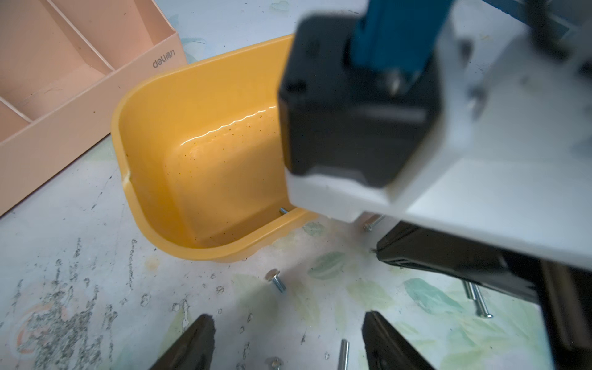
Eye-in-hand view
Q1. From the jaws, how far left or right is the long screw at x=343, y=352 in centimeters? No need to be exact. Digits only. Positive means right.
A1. +4

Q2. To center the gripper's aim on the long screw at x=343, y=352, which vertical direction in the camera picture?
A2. down

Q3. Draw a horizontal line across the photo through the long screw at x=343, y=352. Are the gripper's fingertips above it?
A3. yes

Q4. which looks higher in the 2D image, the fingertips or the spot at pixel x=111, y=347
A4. the fingertips

